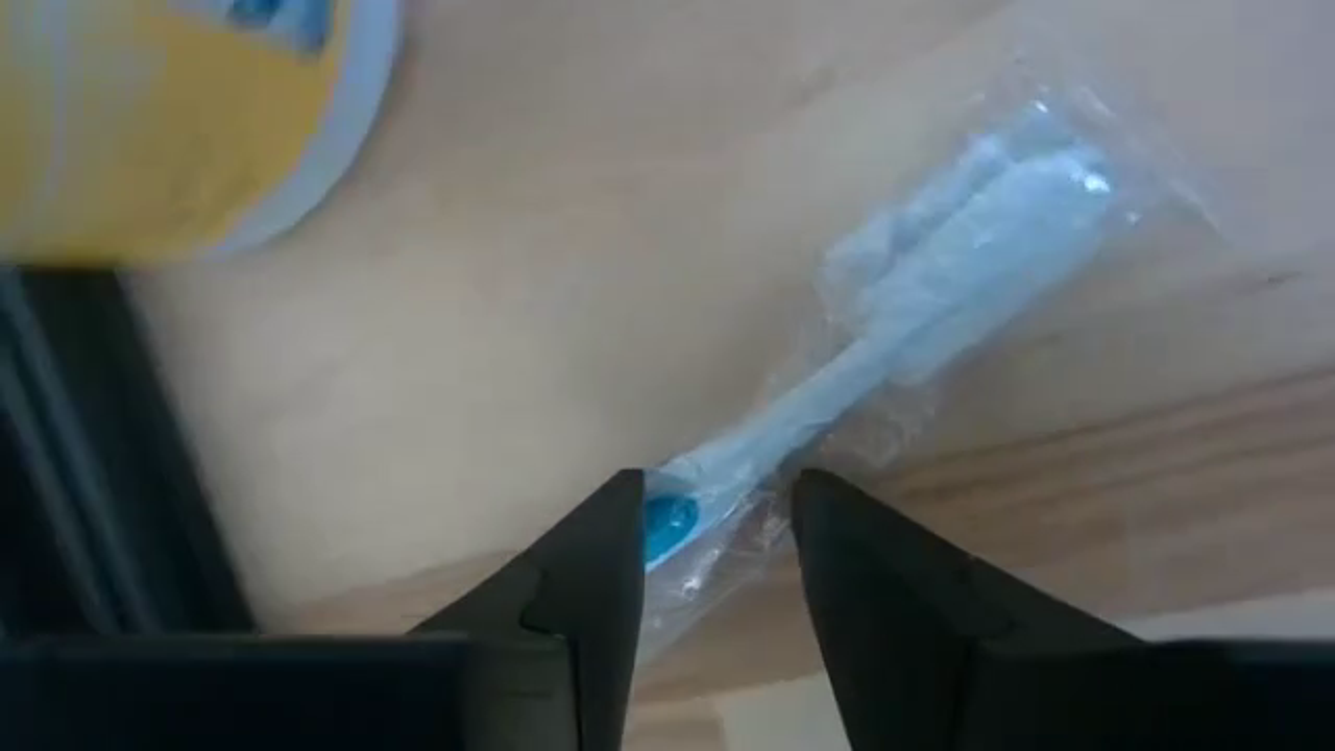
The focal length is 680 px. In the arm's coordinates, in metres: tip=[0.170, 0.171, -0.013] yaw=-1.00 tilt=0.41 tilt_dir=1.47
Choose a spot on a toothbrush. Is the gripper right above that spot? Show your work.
Toothbrush: at (1012, 243)
Where the gripper would land: (734, 499)
Gap right in the image ≈ 0.038 m
Gap up in the image ≈ 0.039 m
Image right, in the arm's axes = (cos(yaw), sin(yaw)) = (cos(-1.00), sin(-1.00)) = (0.540, -0.841)
Image up, in the arm's axes = (-sin(yaw), cos(yaw)) = (0.841, 0.540)
Move = gap right × image right + gap up × image up = 0.038 × (0.540, -0.841) + 0.039 × (0.841, 0.540) = (0.053, -0.011) m
Target = tip + move = (0.170, 0.171) + (0.053, -0.011) = (0.223, 0.160) m
Distance to move = √(0.053² + (-0.011)²) = 0.054 m
Lined up (within 0.02 m)? 0.054 ≥ 0.02, so no
